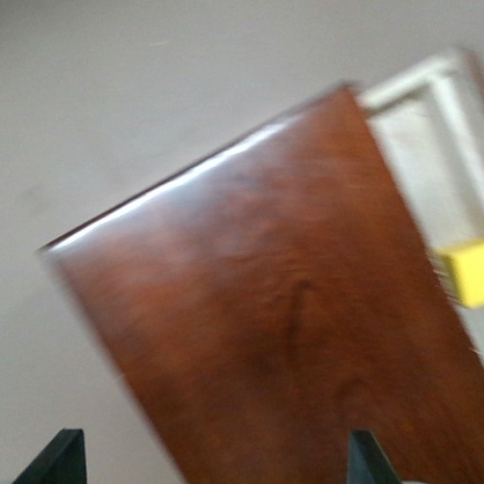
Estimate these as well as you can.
[INFO] the yellow block near (479,266) lateral offset from jaws: Right 8.5 inches.
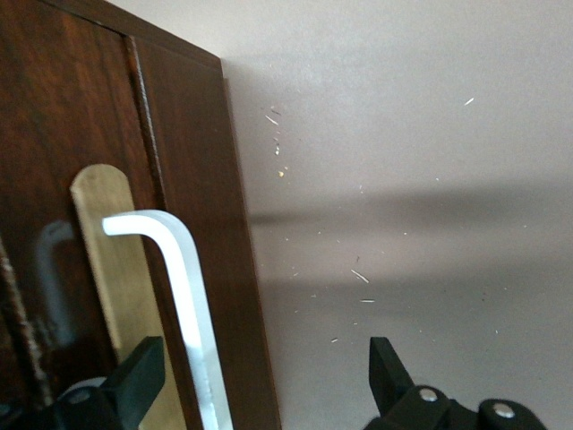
[INFO] the white handle near (159,226) lateral offset from jaws: Left 1.5 inches.
